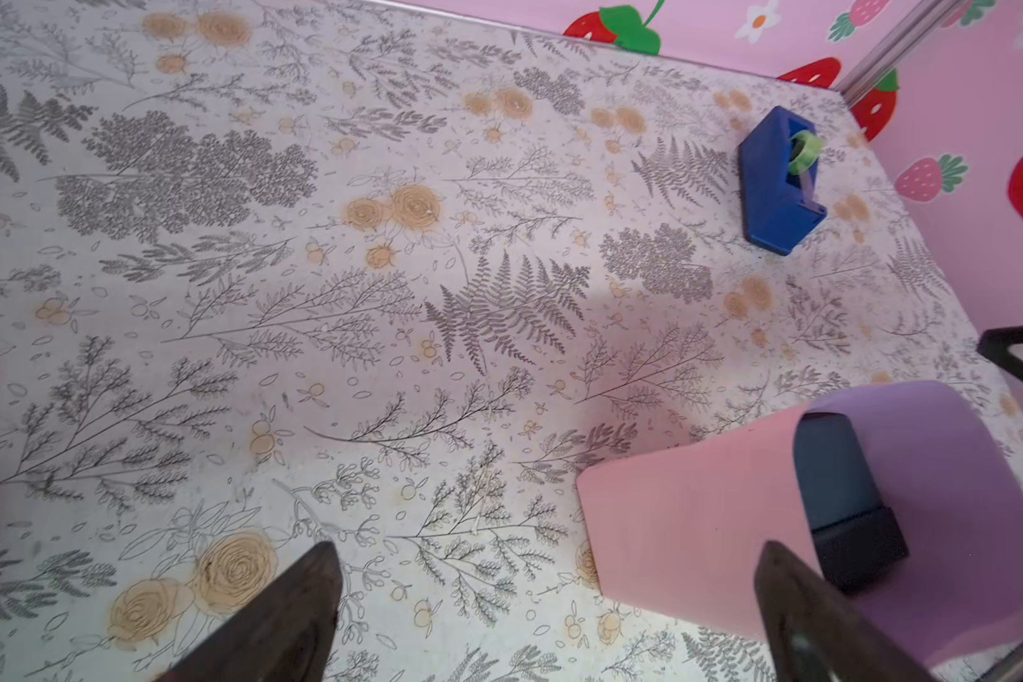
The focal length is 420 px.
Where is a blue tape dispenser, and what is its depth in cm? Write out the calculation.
Location: (781, 149)
Endpoints: (779, 106), (786, 254)
Size in the image = √((786 − 779)² + (254 − 106)²) = 148 px
Physical size ≈ 16.4 cm
Distance from the camera = focal length × physical size ÷ size in the image = 420 × 16.4 ÷ 148 = 46.5 cm
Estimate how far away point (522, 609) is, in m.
0.28
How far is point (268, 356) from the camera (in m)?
0.29
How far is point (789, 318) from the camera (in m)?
0.47
